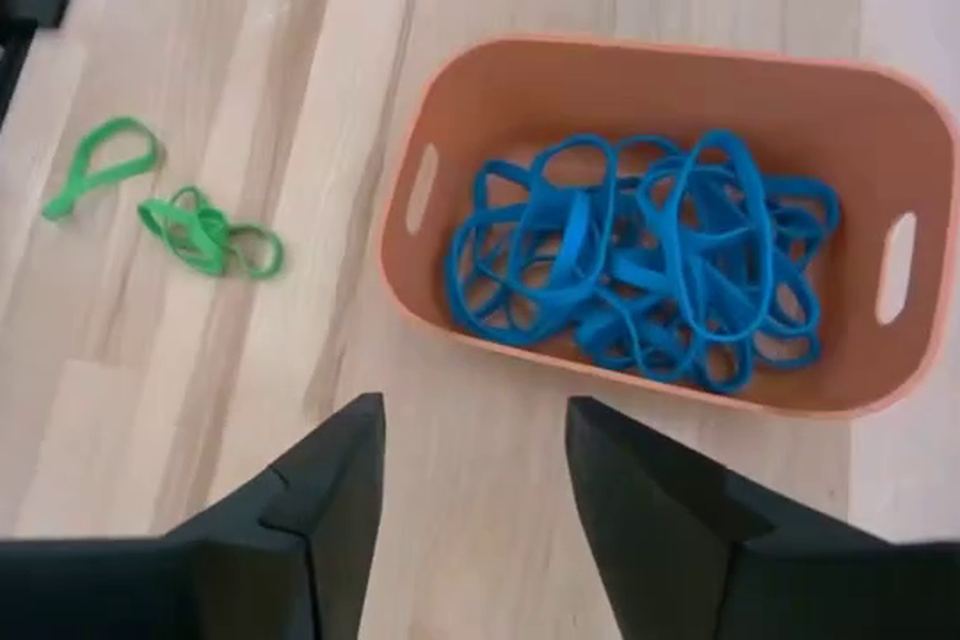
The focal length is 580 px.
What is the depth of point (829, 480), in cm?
19.2
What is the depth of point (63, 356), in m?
0.273
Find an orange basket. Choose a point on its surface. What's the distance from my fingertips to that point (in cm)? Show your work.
Where the fingertips would meet: pixel (478, 420), depth ≈ 10.9 cm
Orange basket: pixel (838, 123), depth ≈ 17.8 cm
Forward = object depth − fingertip depth = 17.8 − 10.9 = 6.9 cm
Right of the fingertips ≈ 11.9 cm
Down from the fingertips ≈ -8.1 cm
Straight-line distance = √(forward² + right² + down²) = √(6.9² + 11.9² + (-8.1)²) = 16.0 cm
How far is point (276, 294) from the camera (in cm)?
25.5
